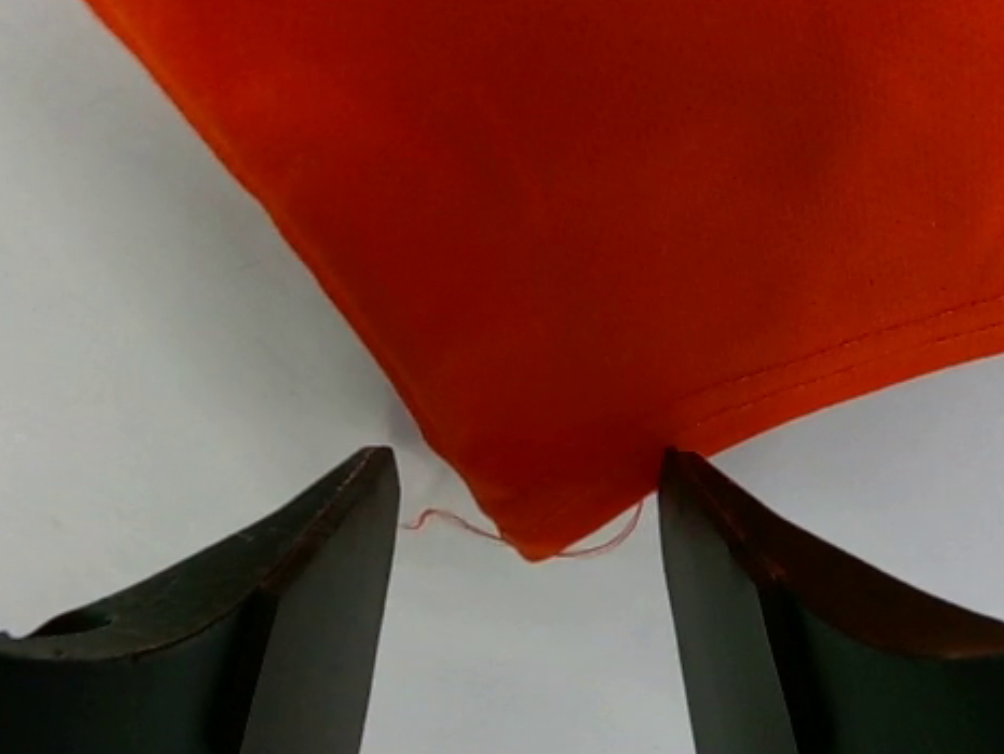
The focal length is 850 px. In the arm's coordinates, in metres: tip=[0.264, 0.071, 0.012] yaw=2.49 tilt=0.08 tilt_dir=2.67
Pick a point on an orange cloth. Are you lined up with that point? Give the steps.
Orange cloth: at (668, 137)
Where the gripper would land: (523, 463)
Offset right in the picture: about 0.020 m
Offset up in the picture: about 0.061 m
Picture right, in the arm's axes = (cos(yaw), sin(yaw)) = (cos(2.49), sin(2.49)) = (-0.795, 0.606)
Picture up, in the arm's axes = (-sin(yaw), cos(yaw)) = (-0.606, -0.795)
Move = offset right * picture right + offset up * picture up = 0.020 * (-0.795, 0.606) + 0.061 * (-0.606, -0.795) = (-0.053, -0.036) m
Goal = tip + move = (0.264, 0.071) + (-0.053, -0.036) = (0.211, 0.035) m
Distance to move = sqrt((-0.053)^2 + (-0.036)^2) = 0.064 m
Lined up (within 0.02 m)? 0.064 >= 0.02, so no
